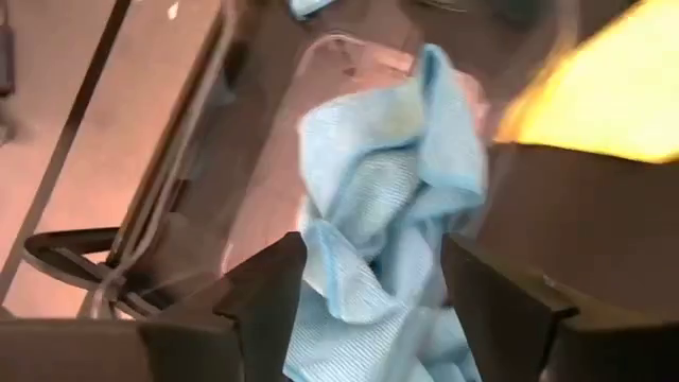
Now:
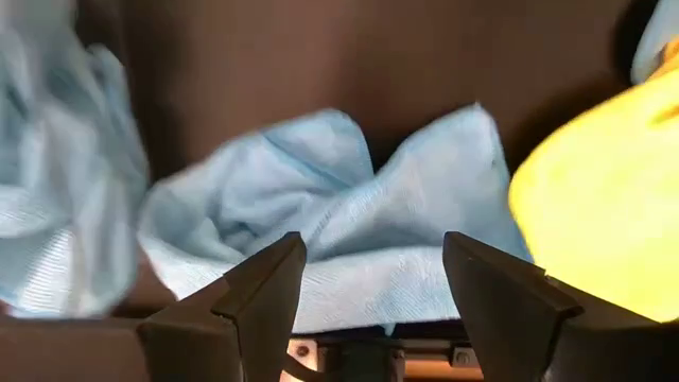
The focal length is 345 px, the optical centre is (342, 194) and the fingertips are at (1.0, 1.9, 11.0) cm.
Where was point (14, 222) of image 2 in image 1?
[371, 305]
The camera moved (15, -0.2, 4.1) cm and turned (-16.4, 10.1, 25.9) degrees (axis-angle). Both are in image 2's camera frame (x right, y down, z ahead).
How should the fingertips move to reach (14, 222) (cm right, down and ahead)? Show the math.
In image 1: (371, 305)
Lens distortion: small
Without the rotation = (371, 305) rotated by (16.4, -10.1, -25.9) degrees = (334, 196)
Parallax in x = 334 - 14 = 320 px
Pixels from centre = 334 - 342 = -8 px
Depth = (focal length * move right - pixels from centre * move ahead) / parallax = (345 * 15 - (-8) * 4.1) / 320 = (5175 - (-32.8)) / 320 = 5207.8 / 320 = 16.3 cm
Right of the camera: about -15.7 cm
Down from the camera: about 1.3 cm
Offset = (right, down, depth) - fingertips = (-15.7, 1.3, 16.3) - (1.0, 1.9, 11.0) = (-16.7, -0.6, 5.3) cm
Would closing now pinch that exact spot? no
